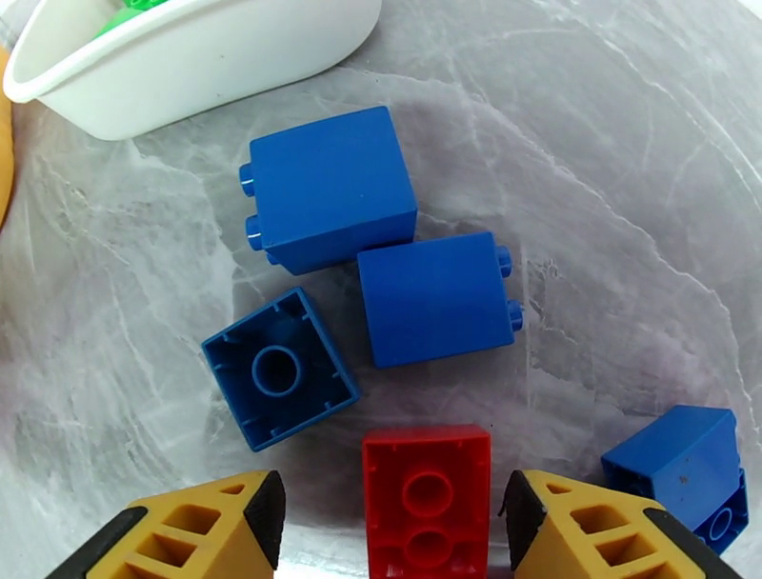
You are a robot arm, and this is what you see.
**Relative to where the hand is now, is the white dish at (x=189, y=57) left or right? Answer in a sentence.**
Horizontally, the white dish at (x=189, y=57) is offset from the gripper to the left.

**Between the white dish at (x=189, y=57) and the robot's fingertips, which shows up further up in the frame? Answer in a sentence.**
The white dish at (x=189, y=57) is further up in the frame.

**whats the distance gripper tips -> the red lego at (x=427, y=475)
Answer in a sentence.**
The red lego at (x=427, y=475) lies roughly 0.8 centimetres from the fingertips.

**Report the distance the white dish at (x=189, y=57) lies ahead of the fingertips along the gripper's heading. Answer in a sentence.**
The along-axis distance from the fingertips to the white dish at (x=189, y=57) works out to 5.7 centimetres.

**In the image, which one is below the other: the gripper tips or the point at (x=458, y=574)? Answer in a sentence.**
In the image, the point at (x=458, y=574) is below the gripper tips.

